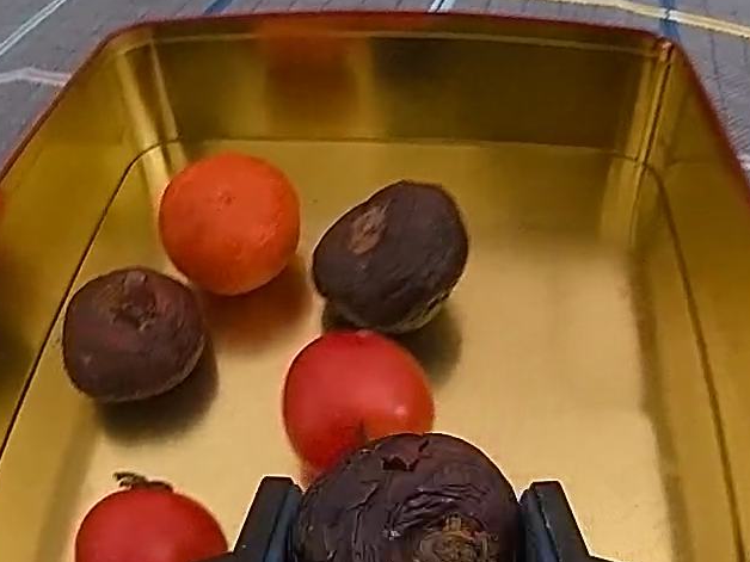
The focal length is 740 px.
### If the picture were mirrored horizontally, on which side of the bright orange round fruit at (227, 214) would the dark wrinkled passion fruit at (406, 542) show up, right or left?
Left

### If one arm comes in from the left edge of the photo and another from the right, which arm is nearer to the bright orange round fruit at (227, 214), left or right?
Left

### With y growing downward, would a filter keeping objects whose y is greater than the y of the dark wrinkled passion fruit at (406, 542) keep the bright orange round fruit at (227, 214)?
No

